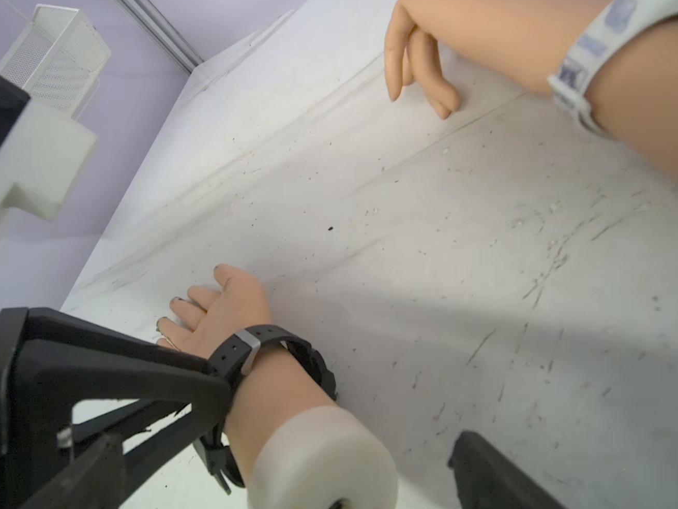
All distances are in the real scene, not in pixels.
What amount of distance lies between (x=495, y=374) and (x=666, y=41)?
0.123m

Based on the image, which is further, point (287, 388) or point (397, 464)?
point (397, 464)

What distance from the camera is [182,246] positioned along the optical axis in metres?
0.369

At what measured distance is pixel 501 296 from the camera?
0.177 m

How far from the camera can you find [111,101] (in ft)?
1.941

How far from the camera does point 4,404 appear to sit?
77 mm

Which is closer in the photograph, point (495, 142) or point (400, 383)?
point (400, 383)

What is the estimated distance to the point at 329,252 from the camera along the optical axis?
0.810 feet

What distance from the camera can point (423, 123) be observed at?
25.4 cm

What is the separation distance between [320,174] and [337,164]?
1.7 cm

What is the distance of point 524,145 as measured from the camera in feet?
0.681

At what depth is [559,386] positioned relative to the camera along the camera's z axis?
0.152 m

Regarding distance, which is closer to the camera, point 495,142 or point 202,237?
point 495,142

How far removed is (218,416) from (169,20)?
74.5cm

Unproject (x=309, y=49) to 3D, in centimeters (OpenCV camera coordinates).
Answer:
(-3.7, -22.4, 40.7)

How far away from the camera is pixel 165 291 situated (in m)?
0.346

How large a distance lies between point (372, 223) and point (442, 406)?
11.2 cm

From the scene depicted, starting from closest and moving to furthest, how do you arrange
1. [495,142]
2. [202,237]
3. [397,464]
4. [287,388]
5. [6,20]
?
[287,388] < [397,464] < [495,142] < [202,237] < [6,20]

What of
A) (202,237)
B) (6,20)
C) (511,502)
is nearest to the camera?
(511,502)

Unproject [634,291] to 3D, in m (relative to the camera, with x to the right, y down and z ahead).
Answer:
(0.112, 0.013, 0.154)

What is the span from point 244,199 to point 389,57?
0.185 metres

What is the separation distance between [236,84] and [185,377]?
0.471 metres

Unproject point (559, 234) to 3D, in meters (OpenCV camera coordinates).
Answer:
(0.098, -0.008, 0.177)
